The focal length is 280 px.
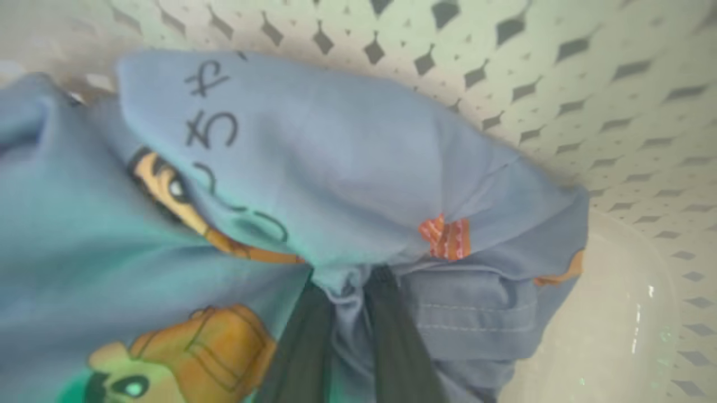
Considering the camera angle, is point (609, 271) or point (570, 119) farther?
point (609, 271)

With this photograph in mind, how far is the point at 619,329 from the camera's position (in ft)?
0.304

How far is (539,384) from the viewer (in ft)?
0.324

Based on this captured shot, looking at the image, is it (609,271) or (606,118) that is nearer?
(606,118)

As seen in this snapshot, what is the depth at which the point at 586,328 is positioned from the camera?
0.095 meters

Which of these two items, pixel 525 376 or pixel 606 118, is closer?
pixel 606 118

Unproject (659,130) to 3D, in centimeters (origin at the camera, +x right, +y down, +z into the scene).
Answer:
(7.2, -1.4, 6.0)

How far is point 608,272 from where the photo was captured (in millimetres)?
93

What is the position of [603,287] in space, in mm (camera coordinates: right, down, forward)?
(88, 34, 94)

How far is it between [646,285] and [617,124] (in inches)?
2.68

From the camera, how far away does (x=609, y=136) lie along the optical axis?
0.217 ft

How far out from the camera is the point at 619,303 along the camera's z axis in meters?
0.093

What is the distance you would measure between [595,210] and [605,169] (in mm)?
24

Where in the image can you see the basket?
(560, 73)

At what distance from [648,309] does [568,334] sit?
0.094 ft

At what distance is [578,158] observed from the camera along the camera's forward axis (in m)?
0.076

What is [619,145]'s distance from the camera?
0.222 feet

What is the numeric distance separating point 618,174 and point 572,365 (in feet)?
0.236

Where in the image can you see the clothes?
[314, 168]
